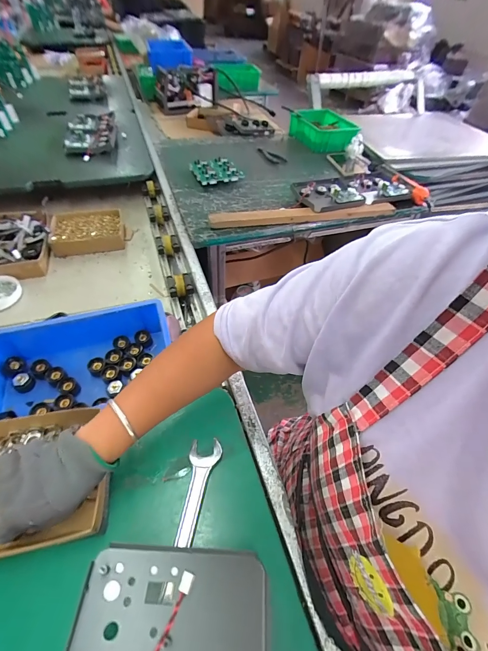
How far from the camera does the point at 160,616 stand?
253mm

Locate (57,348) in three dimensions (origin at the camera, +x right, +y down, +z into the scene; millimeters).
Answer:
(-343, 42, 557)

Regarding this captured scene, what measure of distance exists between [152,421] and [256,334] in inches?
5.98

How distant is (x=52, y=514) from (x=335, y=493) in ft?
0.833

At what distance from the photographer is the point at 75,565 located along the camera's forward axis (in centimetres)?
31.4

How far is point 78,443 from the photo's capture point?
0.296m

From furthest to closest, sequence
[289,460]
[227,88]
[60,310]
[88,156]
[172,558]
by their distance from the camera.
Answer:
[227,88], [88,156], [60,310], [289,460], [172,558]

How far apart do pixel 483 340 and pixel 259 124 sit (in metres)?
1.244

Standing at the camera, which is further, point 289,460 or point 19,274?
point 19,274

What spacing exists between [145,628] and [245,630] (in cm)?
8.4

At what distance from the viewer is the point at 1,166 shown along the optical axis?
88.6cm

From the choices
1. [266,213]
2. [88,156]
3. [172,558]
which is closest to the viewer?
[172,558]

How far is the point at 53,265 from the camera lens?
72.7cm

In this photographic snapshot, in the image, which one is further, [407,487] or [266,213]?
[266,213]

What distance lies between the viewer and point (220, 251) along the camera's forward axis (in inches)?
30.05

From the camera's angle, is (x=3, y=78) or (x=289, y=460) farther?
(x=3, y=78)

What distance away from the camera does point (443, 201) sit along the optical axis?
3.812 ft

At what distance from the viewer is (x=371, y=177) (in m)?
0.896

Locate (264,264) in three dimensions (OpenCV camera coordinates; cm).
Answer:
(7.8, -23.8, 117.3)

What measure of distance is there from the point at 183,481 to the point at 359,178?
0.915 m

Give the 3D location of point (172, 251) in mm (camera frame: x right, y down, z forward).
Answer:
(-172, -179, 734)

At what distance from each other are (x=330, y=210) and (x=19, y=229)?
30.80 inches

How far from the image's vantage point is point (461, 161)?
1.174 m
